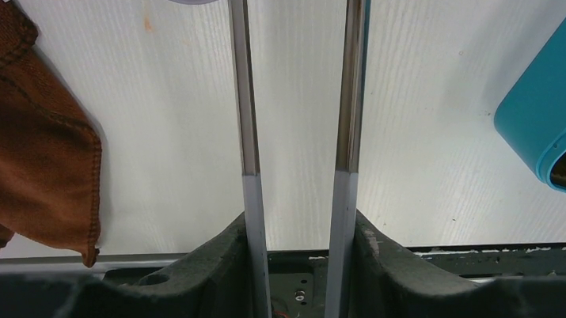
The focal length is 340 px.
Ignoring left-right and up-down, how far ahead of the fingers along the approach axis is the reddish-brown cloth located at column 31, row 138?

Approximately 65 millimetres.

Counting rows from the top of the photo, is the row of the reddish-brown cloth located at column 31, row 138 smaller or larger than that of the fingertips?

Smaller.

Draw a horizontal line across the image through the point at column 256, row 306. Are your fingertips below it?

No.

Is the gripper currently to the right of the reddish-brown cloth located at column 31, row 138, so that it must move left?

Yes.

